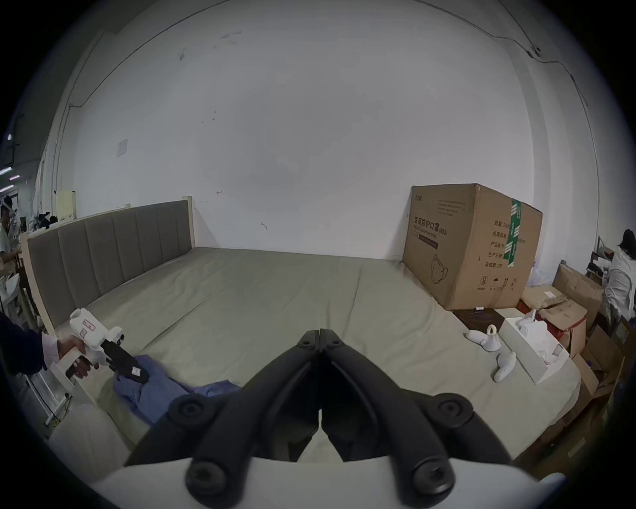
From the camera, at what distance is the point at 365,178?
1062 mm

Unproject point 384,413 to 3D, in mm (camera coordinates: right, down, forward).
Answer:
(22, 51, 44)

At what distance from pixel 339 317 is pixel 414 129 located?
1.196 metres

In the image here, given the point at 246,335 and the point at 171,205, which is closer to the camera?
the point at 246,335

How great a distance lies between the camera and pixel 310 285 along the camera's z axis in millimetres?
783

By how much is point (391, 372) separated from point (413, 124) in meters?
1.319

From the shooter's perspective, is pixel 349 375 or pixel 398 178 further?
pixel 398 178

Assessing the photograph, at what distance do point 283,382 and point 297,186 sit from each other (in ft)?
3.764

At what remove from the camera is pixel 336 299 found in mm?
681

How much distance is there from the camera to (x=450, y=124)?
34.38 inches

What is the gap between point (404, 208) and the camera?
110.1cm

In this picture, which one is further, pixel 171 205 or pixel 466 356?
pixel 171 205

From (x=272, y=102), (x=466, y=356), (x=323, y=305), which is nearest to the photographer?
(x=466, y=356)

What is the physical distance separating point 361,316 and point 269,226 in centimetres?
84.8

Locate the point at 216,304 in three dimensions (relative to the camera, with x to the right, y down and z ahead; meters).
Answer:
(-0.355, 0.174, 0.587)

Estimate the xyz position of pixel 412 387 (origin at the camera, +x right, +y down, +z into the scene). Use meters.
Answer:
(0.212, 0.295, 0.317)

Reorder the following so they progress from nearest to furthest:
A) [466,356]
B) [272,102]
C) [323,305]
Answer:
1. [466,356]
2. [323,305]
3. [272,102]

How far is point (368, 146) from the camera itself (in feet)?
3.275

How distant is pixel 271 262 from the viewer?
1018 millimetres

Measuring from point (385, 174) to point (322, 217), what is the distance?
0.479 meters

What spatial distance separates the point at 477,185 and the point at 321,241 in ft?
3.010

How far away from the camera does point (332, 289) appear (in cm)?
76.1

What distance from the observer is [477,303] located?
59.6 centimetres
